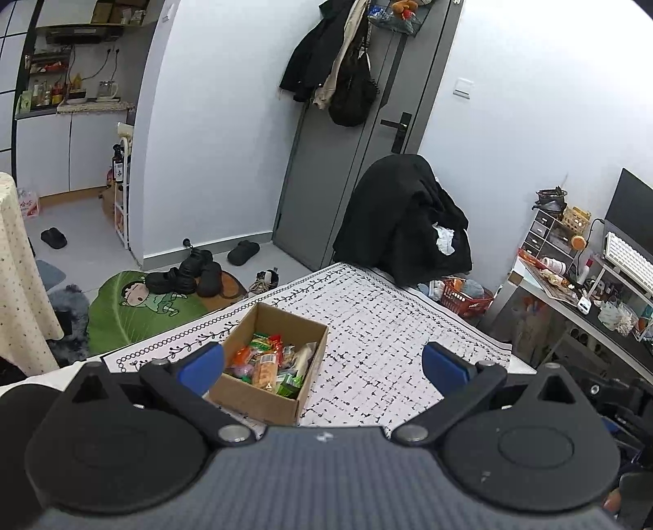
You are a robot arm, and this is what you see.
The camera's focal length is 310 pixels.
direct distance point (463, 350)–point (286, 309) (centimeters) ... 46.7
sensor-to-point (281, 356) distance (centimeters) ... 55.1
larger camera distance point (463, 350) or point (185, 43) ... point (185, 43)
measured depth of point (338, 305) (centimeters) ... 77.2
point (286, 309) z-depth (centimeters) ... 71.1
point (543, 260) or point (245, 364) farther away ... point (543, 260)
